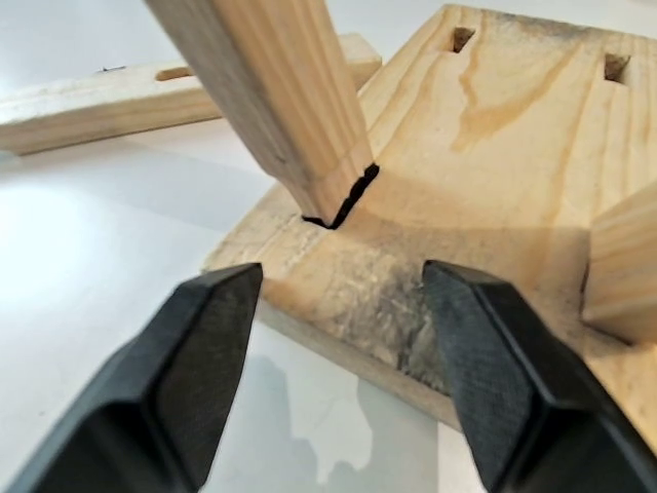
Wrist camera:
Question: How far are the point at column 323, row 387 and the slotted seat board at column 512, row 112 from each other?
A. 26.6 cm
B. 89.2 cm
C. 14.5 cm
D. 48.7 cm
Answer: C

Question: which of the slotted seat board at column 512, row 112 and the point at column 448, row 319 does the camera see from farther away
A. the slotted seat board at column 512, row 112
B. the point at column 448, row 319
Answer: A

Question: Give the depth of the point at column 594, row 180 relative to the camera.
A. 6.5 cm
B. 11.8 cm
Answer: B

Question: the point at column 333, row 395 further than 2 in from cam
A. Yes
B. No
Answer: A

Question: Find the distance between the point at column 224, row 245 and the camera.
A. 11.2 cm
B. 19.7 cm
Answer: A

